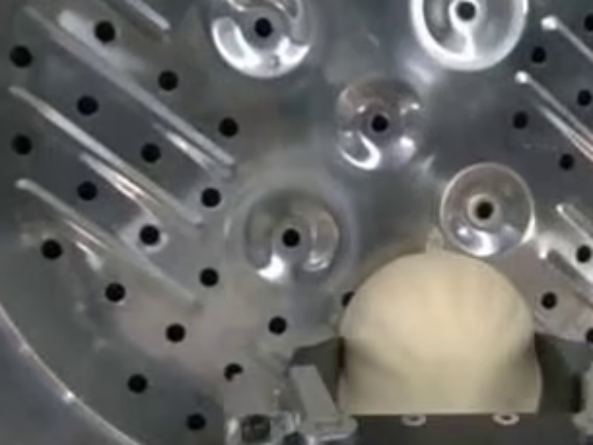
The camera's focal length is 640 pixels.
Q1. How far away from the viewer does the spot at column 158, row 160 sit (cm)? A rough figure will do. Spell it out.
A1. Twenty-three centimetres.

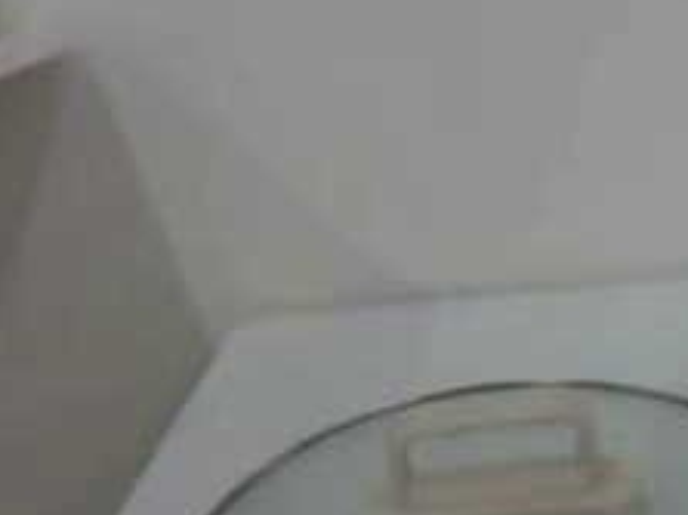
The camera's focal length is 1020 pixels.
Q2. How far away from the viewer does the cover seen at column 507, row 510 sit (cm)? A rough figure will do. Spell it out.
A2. Forty centimetres.

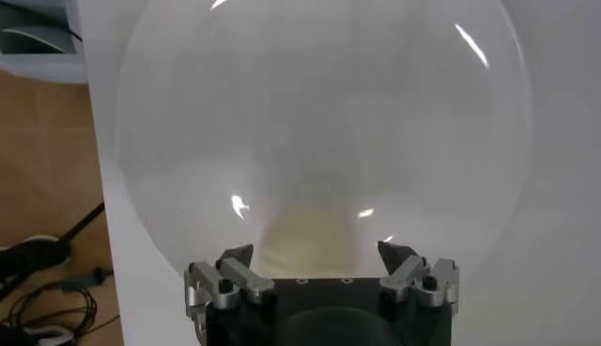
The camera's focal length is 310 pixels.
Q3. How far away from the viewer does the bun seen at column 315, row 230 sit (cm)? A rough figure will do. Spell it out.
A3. Twenty-seven centimetres.

